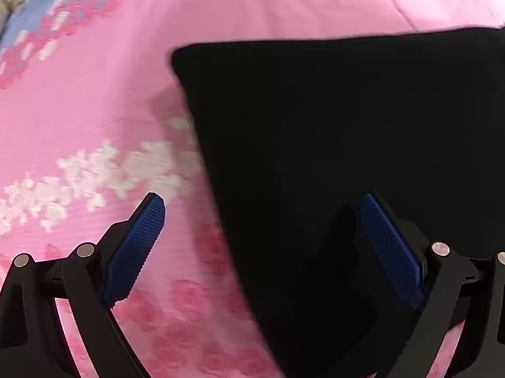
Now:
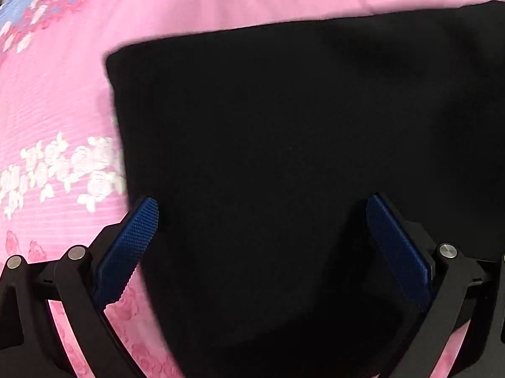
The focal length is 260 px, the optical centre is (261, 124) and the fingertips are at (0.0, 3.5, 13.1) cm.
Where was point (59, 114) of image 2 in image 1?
[103, 120]
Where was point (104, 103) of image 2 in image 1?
[160, 105]
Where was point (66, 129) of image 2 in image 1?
[113, 136]
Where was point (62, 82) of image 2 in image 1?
[101, 87]
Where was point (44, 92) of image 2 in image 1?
[81, 99]
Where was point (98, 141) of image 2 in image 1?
[155, 146]
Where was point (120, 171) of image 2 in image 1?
[188, 174]
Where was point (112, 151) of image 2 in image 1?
[173, 154]
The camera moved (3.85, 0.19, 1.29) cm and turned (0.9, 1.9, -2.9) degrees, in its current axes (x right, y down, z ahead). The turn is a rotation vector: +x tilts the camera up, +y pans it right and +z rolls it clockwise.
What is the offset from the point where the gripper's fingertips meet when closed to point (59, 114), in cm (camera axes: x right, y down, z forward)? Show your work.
Same point in image 1: (103, 120)
Lens distortion: too large to triangulate
Estimated depth: about 19.2 cm
Right of the camera: about -19.2 cm
Down from the camera: about -1.0 cm
From the fingertips = (right, down, depth) - fingertips = (-19.2, -1.0, 19.2) - (0.0, 3.5, 13.1) = (-19.2, -4.5, 6.1) cm
Between the fingers? no
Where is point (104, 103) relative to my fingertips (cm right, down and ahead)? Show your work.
Same point in image 1: (160, 105)
Lens distortion: too large to triangulate
Estimated depth: about 18.8 cm
Right of the camera: about -13.2 cm
Down from the camera: about -1.8 cm
From the fingertips = (right, down, depth) - fingertips = (-13.2, -1.8, 18.8) - (0.0, 3.5, 13.1) = (-13.2, -5.3, 5.7) cm
Between the fingers? no
